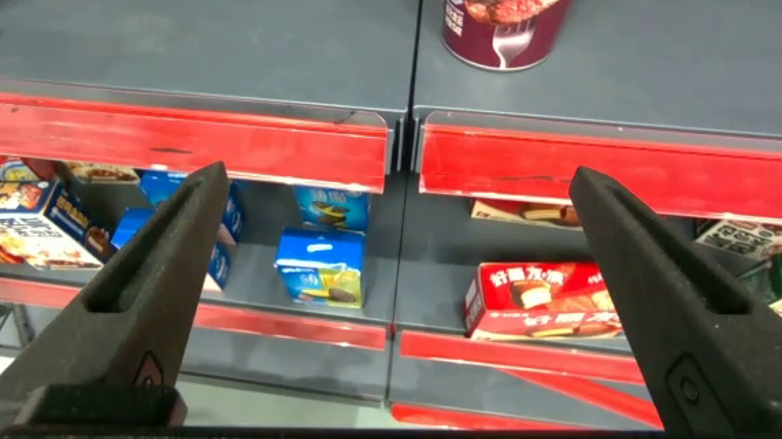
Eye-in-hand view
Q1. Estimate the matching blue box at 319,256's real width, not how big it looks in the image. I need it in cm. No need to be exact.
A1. 10 cm

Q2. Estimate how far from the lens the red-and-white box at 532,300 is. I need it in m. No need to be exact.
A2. 0.51 m

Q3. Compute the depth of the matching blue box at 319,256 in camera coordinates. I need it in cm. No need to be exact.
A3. 51 cm

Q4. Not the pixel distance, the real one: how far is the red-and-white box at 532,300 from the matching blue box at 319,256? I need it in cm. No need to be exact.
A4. 25 cm

